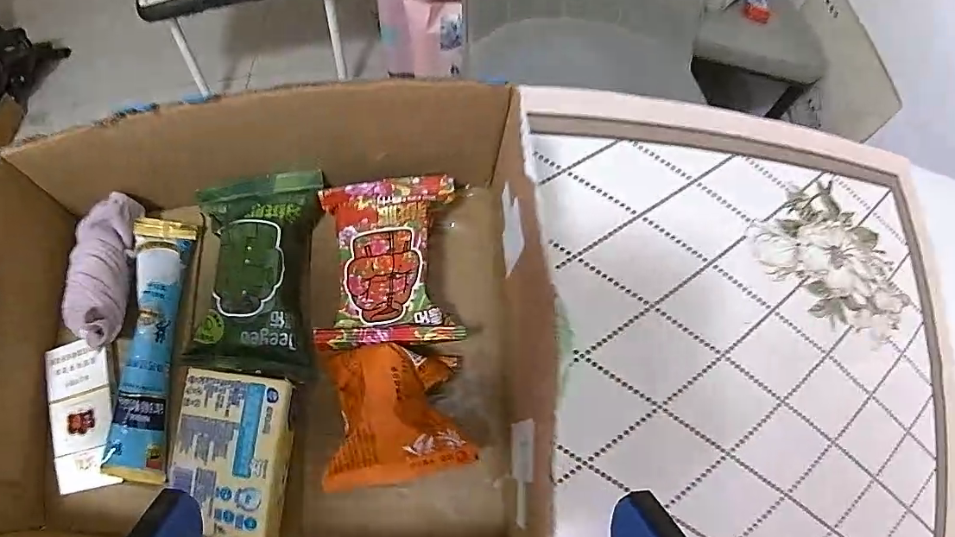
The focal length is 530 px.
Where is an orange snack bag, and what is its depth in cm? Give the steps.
Pixel: (392, 416)
Edge pixels: (397, 343), (400, 482)
Span in pixels = √((400 − 397)² + (482 − 343)²) = 139 px
True span ≈ 7.3 cm
Depth = focal length × true span / span in pixels = 530 × 7.3 / 139 = 27.8 cm
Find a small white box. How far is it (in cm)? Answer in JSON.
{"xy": [76, 416], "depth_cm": 31.5}
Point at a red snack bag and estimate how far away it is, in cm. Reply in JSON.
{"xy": [387, 267], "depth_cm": 30.9}
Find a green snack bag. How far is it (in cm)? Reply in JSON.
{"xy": [254, 278], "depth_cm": 30.2}
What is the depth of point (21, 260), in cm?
30.1
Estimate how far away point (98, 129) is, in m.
0.26
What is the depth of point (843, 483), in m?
0.30
